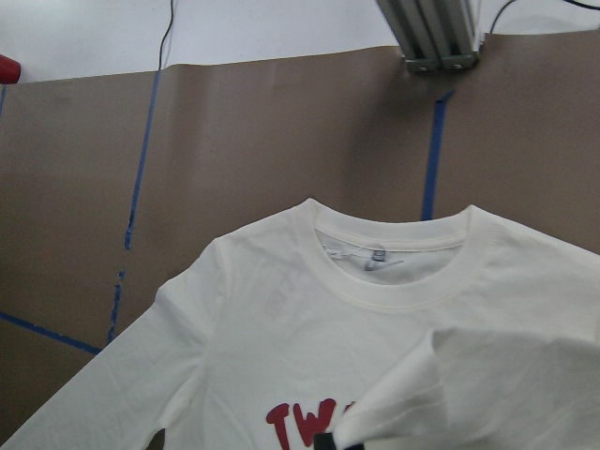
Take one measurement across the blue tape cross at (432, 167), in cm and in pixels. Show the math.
Actual size ≈ 12.2 cm
Opposite edges: (423, 220), (445, 94)
Apparent size = √((445 - 423)² + (220 - 94)²) = 128 px
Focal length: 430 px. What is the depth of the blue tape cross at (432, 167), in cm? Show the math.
Depth = focal length × actual size / apparent size = 430 × 12.2 / 128 = 41.0 cm
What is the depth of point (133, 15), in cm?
78.1
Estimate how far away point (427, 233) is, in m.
0.404
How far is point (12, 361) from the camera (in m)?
0.659
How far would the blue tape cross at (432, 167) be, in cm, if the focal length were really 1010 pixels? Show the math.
Depth = focal length × actual size / apparent size = 1010 × 12.2 / 128 = 96.3 cm
